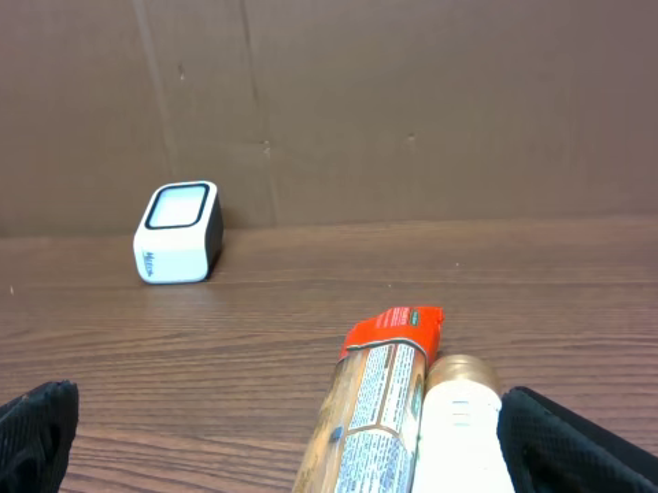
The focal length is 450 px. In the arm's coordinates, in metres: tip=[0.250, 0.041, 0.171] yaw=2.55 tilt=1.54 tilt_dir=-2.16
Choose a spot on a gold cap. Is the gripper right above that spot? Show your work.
Gold cap: at (465, 370)
Where the gripper would land: below the picture
Offset right in the picture ~ 0.098 m
Offset up in the picture ~ 0.152 m
Picture right, in the arm's axes = (cos(yaw), sin(yaw)) = (cos(2.55), sin(2.55)) = (-0.830, 0.558)
Picture up, in the arm's axes = (-sin(yaw), cos(yaw)) = (-0.558, -0.830)
Move = offset right * picture right + offset up * picture up = 0.098 * (-0.830, 0.558) + 0.152 * (-0.558, -0.830) = (-0.166, -0.071) m
Goal = tip + move = (0.250, 0.041) + (-0.166, -0.071) = (0.084, -0.030) m
Distance to move = sqrt((-0.166)**2 + (-0.071)**2) = 0.181 m
Lined up (within 0.02 m)? 0.181 >= 0.02, so no
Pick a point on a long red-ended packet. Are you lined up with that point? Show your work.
Long red-ended packet: at (381, 397)
Where the gripper would land: below the picture
Offset right in the picture ~ 0.039 m
Offset up in the picture ~ 0.125 m
Picture right, in the arm's axes = (cos(yaw), sin(yaw)) = (cos(2.55), sin(2.55)) = (-0.830, 0.558)
Picture up, in the arm's axes = (-sin(yaw), cos(yaw)) = (-0.558, -0.830)
Move = offset right * picture right + offset up * picture up = 0.039 * (-0.830, 0.558) + 0.125 * (-0.558, -0.830) = (-0.102, -0.082) m
Goal = tip + move = (0.250, 0.041) + (-0.102, -0.082) = (0.148, -0.041) m
Distance to move = sqrt((-0.102)**2 + (-0.082)**2) = 0.131 m
Lined up (within 0.02 m)? 0.131 >= 0.02, so no
